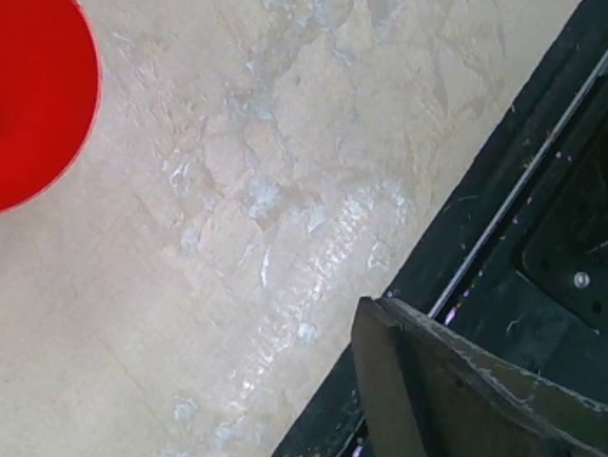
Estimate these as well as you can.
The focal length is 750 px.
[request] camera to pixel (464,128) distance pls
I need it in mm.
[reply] 442 mm
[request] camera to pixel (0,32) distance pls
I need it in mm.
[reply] 249 mm
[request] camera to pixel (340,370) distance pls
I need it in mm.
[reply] 417 mm
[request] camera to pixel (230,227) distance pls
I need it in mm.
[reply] 396 mm
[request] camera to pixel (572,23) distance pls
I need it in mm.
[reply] 467 mm
